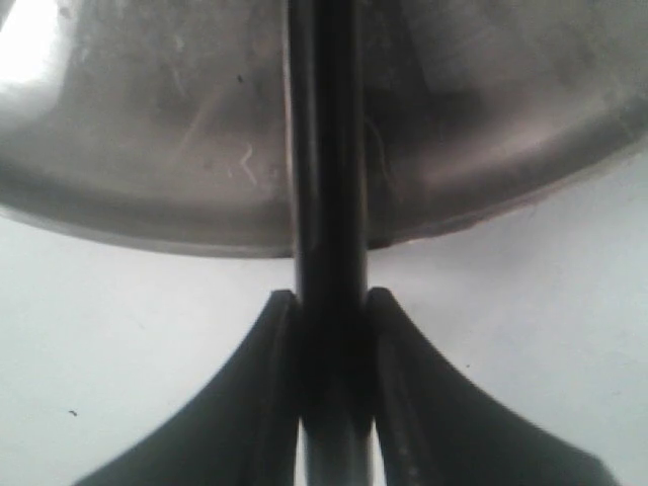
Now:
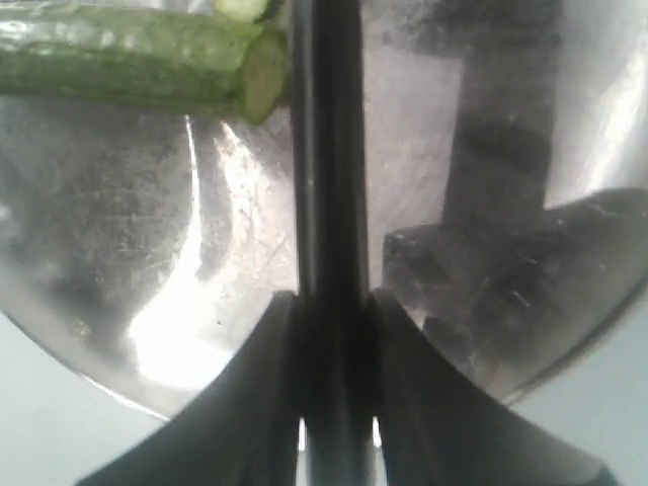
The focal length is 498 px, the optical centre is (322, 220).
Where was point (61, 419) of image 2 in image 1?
out of view
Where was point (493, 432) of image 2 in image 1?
on the gripper
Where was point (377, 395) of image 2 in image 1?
on the gripper
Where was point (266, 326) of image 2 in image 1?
moved
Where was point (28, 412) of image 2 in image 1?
out of view
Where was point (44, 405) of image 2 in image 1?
out of view
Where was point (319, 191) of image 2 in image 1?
moved
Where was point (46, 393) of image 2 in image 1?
out of view
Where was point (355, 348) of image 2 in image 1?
on the gripper
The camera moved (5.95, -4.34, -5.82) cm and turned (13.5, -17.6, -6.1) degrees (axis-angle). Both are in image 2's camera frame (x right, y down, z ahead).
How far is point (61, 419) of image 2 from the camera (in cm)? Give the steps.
In image 1: out of view, so can't triangulate
Estimated depth: about 23.4 cm
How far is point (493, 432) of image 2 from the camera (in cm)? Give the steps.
In image 1: it moves with the camera, so can't triangulate
Estimated depth: about 6.4 cm
